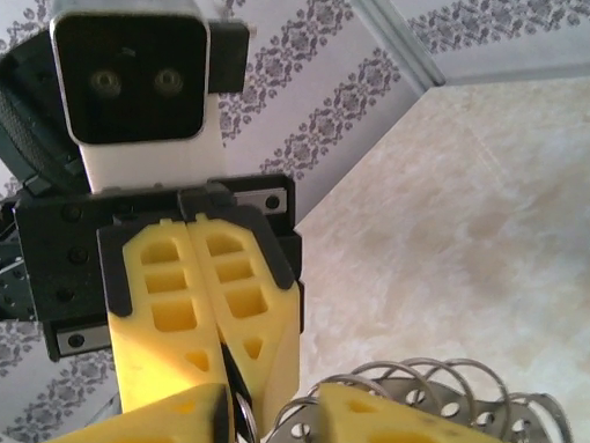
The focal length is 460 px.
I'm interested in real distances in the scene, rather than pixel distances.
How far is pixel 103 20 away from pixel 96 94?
0.021 meters

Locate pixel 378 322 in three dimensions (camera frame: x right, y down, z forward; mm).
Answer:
(81, 98, 447)

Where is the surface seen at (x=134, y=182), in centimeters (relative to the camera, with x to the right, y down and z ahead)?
(-5.6, -1.4, 15.6)

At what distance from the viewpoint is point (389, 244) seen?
0.530m

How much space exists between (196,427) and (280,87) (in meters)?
0.731

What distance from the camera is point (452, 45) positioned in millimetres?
703

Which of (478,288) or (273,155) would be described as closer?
(478,288)

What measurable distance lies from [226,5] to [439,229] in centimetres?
47.9

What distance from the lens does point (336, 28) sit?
75.7cm

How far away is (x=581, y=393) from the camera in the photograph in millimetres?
275

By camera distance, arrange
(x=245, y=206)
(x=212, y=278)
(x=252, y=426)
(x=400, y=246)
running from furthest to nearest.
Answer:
(x=400, y=246), (x=245, y=206), (x=212, y=278), (x=252, y=426)

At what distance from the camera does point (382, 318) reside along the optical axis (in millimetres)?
447

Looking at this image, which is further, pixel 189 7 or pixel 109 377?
pixel 109 377

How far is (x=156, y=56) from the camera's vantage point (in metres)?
0.131

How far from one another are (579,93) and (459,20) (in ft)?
0.753

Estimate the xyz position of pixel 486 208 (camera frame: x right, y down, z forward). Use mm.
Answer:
(187, -12, 456)

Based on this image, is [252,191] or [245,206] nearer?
[245,206]

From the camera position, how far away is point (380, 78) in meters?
0.797

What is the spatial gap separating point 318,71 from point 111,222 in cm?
67.2

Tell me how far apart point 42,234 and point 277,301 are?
0.082 metres

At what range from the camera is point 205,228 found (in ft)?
0.458

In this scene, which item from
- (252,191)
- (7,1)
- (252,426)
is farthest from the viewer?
(7,1)

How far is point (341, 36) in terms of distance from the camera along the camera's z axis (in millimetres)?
763
